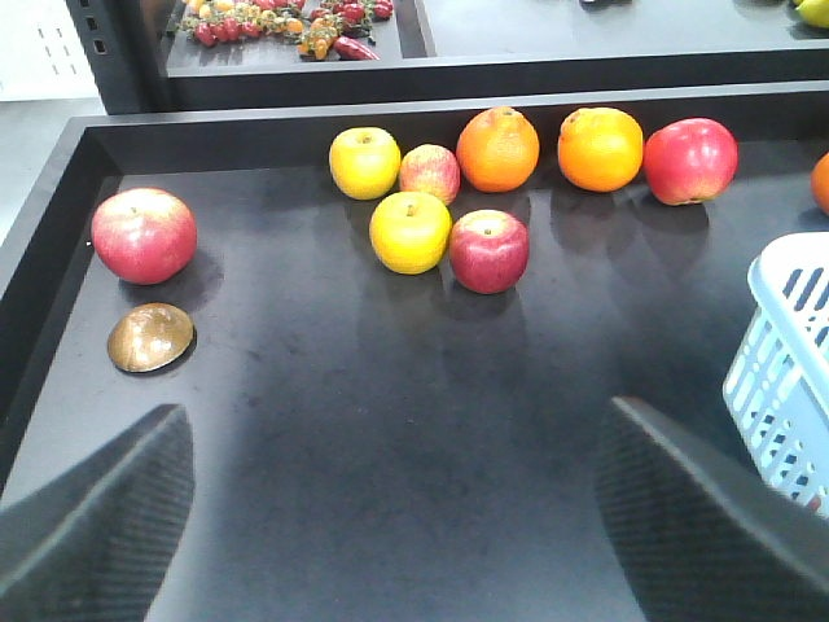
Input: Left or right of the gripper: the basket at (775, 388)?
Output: right
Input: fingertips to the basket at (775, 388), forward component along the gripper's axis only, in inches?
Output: around 10.8 in
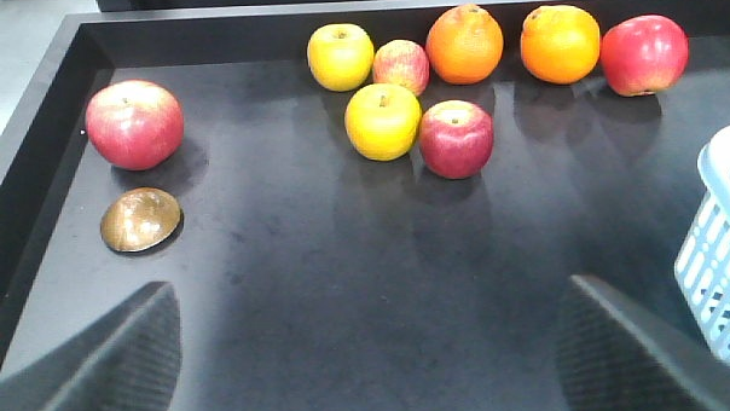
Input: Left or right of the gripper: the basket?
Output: right
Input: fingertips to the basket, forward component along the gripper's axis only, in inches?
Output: around 10.8 in
